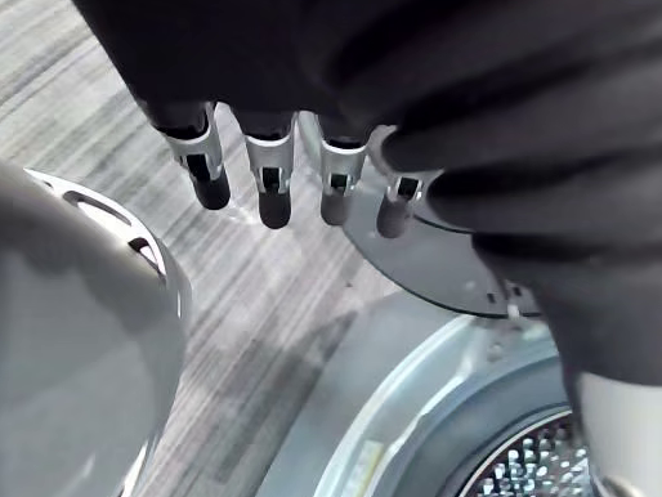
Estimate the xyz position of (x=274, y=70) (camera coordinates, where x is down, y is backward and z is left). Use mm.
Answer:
(-36, -82, 11)

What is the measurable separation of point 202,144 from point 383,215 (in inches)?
3.16

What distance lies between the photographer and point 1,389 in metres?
0.128

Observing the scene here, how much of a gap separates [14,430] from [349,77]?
15.2 centimetres

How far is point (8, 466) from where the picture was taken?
0.127 m

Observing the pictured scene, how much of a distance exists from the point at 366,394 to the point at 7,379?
39.9 centimetres

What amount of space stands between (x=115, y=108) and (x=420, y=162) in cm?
68.5

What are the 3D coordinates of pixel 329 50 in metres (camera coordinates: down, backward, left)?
(-0.031, -0.064, 0.000)

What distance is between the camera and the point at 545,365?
31.5cm

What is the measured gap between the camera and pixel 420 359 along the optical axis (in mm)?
398

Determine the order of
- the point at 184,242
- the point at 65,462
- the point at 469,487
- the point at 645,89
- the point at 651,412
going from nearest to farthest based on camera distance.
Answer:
the point at 645,89 → the point at 651,412 → the point at 65,462 → the point at 469,487 → the point at 184,242

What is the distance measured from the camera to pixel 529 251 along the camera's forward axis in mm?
62

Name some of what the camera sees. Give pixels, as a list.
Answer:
- drum (524, 491)

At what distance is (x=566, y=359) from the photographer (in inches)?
2.93

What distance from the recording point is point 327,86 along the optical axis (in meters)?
0.071

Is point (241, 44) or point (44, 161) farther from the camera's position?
point (44, 161)

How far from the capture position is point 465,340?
1.213 ft

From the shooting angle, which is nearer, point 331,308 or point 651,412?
point 651,412
